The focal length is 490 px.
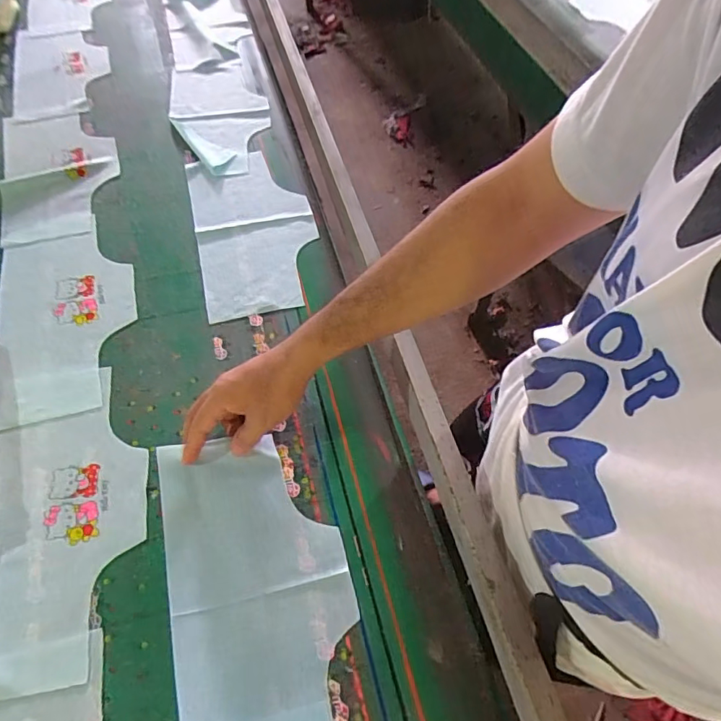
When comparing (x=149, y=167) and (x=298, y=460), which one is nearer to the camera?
(x=298, y=460)

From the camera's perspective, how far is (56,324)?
0.627 metres

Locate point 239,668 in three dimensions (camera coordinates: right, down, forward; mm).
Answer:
(-106, 270, 418)

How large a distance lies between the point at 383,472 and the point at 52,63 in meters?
1.071

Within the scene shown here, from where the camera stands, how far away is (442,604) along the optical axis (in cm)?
46.2

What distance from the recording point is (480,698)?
1.418ft

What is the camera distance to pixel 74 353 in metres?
0.607

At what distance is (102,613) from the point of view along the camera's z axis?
444 mm

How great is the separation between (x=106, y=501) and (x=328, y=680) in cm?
28.4

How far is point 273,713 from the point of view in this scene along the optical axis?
1.317ft

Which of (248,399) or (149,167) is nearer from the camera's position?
(248,399)

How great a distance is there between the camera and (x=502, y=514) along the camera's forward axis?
497 millimetres

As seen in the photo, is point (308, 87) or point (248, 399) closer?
point (248, 399)

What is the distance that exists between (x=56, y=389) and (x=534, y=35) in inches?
42.01

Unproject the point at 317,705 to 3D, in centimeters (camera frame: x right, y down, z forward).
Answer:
(-3.7, 29.6, 40.9)

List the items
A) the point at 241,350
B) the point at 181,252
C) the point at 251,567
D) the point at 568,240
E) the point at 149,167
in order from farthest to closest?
the point at 149,167, the point at 181,252, the point at 241,350, the point at 251,567, the point at 568,240

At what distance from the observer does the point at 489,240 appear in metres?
0.406

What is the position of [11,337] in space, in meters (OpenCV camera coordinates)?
(-0.438, -0.028, 0.614)

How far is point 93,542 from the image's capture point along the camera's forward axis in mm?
480

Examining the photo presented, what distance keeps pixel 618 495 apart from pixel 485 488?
0.899 feet

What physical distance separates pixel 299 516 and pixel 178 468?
0.442ft

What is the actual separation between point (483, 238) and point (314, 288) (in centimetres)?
30.1

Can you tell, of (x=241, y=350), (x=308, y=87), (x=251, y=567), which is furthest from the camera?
(x=308, y=87)
